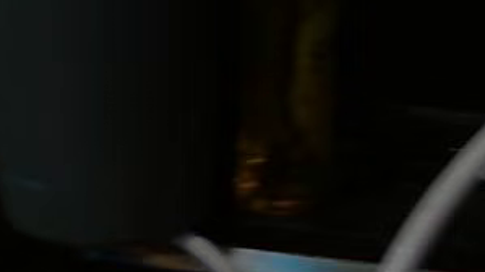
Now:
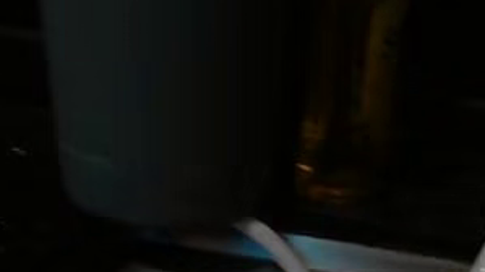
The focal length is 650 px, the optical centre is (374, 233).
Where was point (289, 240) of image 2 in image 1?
[229, 253]
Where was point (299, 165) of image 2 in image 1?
[236, 180]
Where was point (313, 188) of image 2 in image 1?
[256, 201]
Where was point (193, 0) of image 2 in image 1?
[112, 24]
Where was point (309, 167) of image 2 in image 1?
[252, 181]
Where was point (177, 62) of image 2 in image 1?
[102, 84]
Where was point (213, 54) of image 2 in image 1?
[137, 75]
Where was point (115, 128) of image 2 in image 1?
[47, 151]
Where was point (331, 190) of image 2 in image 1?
[273, 202]
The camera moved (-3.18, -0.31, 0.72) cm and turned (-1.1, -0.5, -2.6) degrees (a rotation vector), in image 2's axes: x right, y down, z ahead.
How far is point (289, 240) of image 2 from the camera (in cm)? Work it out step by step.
In image 1: (229, 253)
Lens distortion: small
With the camera's turn undone = (229, 253) rotated by (1.1, 0.5, 2.6) degrees = (235, 234)
Parallax in x = 235 − 289 = -54 px
Pixels from centre = 235 − 374 = -139 px
Depth = (focal length × move right − pixels from centre × move ahead) / parallax = (650 × (-3.18) − (-139) × 0.72) / (-54) = (-2067 − (-100.08)) / (-54) = -1966.92 / (-54) = 36.4 cm
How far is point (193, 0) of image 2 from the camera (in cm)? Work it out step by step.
In image 1: (112, 24)
Lens distortion: small
With the camera's turn undone = (112, 24) rotated by (1.1, 0.5, 2.6) degrees = (127, -1)
Parallax in x = 127 − 193 = -66 px
Pixels from centre = 127 − 374 = -247 px
Depth = (focal length × move right − pixels from centre × move ahead) / parallax = (650 × (-3.18) − (-247) × 0.72) / (-66) = (-2067 − (-177.84)) / (-66) = -1889.16 / (-66) = 28.6 cm
